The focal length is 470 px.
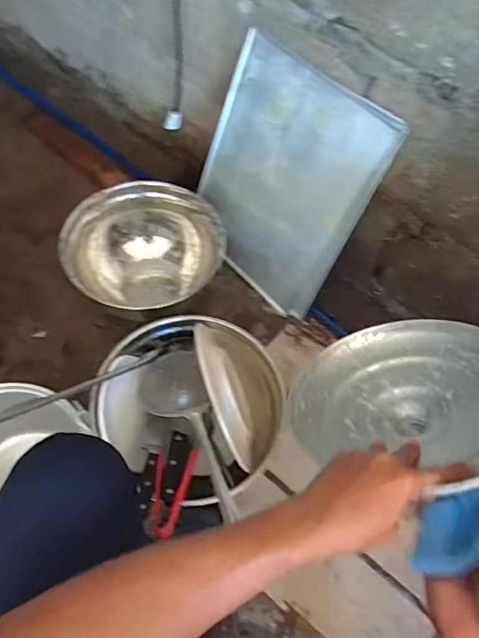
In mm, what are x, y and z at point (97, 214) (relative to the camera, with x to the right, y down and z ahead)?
(-278, -206, 932)

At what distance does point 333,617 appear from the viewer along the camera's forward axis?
0.77m

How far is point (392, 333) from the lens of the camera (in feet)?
2.06

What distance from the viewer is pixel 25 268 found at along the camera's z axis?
1.07 metres

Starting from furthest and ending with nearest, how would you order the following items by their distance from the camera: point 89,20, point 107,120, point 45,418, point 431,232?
point 107,120 → point 89,20 → point 431,232 → point 45,418

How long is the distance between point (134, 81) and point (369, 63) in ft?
2.15

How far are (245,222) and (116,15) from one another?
530 mm

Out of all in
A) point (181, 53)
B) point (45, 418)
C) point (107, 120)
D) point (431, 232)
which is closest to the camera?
point (45, 418)

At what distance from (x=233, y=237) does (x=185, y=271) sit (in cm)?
13.0

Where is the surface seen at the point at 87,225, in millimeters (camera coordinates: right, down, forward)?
(-298, -183, 927)

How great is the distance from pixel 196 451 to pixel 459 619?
0.43 metres

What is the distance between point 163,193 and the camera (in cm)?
94.2

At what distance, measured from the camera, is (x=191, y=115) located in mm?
1079

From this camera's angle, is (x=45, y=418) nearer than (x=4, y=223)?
Yes

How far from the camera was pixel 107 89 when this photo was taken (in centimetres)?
123.0

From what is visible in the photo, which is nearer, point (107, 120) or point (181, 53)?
point (181, 53)

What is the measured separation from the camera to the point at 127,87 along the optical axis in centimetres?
118.4

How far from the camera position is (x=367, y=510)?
1.248ft

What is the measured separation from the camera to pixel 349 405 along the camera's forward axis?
1.889ft

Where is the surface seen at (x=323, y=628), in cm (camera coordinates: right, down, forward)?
(13.6, 49.9, 76.3)

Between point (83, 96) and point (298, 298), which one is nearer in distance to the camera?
point (298, 298)

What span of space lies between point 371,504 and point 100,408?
0.49 m

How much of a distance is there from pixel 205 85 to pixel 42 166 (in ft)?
1.51
